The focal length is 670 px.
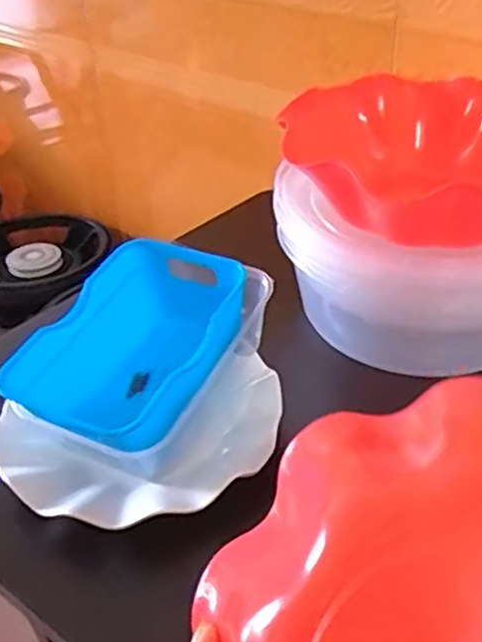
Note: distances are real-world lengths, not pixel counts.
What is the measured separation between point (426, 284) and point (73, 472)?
0.260 m

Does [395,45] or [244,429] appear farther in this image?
[395,45]

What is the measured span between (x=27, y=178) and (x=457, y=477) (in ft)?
3.964

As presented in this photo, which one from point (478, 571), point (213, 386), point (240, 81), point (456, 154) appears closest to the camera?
point (478, 571)

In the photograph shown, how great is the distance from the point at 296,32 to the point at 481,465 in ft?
1.849

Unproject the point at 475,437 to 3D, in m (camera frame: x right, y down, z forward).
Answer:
(0.092, 0.045, 0.252)

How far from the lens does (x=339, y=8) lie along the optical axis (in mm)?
639

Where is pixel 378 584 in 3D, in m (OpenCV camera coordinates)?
(0.046, 0.087, 0.215)

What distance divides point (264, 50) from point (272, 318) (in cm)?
32.0

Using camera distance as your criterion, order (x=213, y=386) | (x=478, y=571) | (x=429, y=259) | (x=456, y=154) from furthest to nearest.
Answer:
1. (x=456, y=154)
2. (x=213, y=386)
3. (x=429, y=259)
4. (x=478, y=571)

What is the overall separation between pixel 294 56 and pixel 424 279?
0.371 meters

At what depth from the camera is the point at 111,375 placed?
487 mm

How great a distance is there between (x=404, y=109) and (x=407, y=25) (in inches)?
3.70

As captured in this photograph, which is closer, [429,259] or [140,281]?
[429,259]

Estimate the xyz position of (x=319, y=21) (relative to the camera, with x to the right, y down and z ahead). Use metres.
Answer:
(0.079, -0.295, 0.660)

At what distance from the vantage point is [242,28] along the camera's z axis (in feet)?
2.413

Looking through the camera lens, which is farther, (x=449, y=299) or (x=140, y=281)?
(x=140, y=281)

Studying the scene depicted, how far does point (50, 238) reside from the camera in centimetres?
107.6

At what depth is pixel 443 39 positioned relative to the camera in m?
0.579

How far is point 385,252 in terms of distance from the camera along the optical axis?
441 millimetres

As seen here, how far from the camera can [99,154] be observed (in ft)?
3.766

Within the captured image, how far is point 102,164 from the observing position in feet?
3.794

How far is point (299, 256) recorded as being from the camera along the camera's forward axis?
1.734 ft
